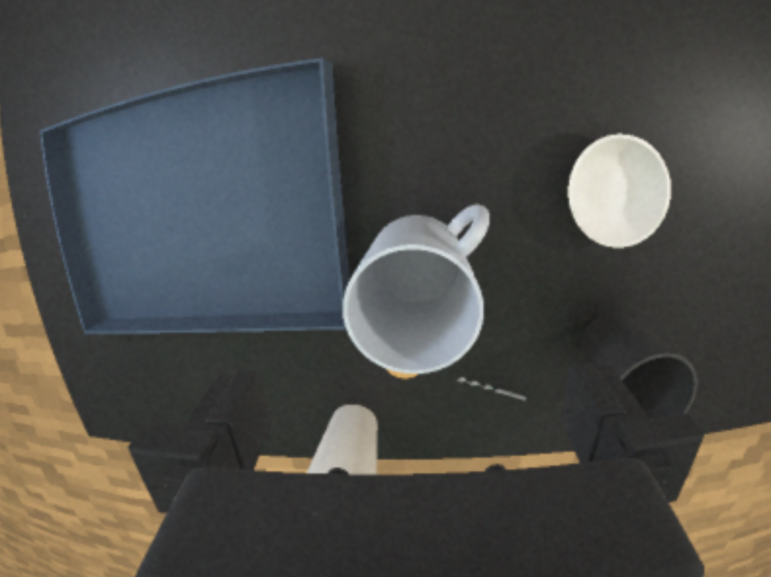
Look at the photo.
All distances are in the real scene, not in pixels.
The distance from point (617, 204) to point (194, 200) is 14.1 in.
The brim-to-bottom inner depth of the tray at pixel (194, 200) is 1.2 in.
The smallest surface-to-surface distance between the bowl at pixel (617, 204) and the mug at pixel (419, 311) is 2.7 in.
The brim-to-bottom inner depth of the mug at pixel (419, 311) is 4.0 in.
